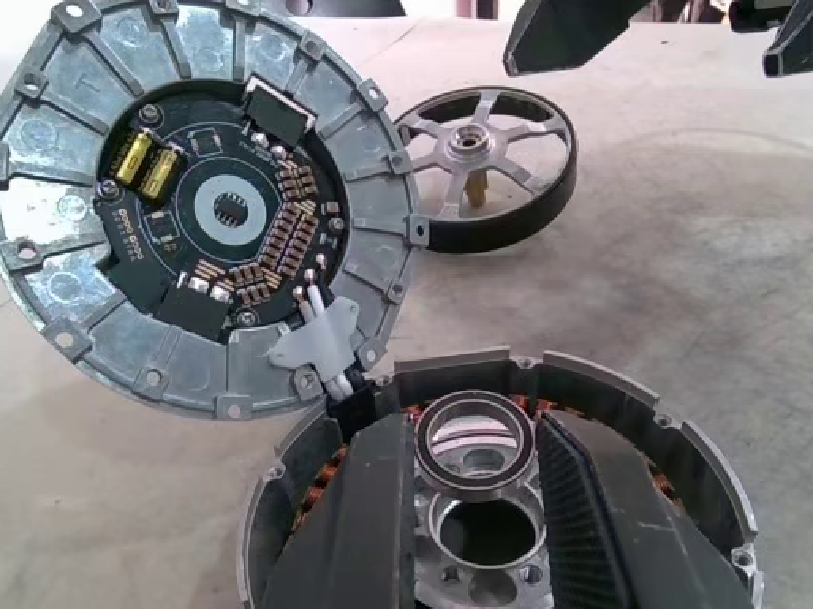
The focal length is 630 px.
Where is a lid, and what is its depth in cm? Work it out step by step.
Location: (203, 225)
Edge pixels: (98, 380), (307, 32)
Size in pixels = √((307 − 98)² + (380 − 32)²) = 406 px
True size ≈ 8.6 cm
Distance = focal length × true size ÷ size in pixels = 630 × 8.6 ÷ 406 = 13.3 cm
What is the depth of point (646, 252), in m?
0.23
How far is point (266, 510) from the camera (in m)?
0.12
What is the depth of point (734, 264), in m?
0.23
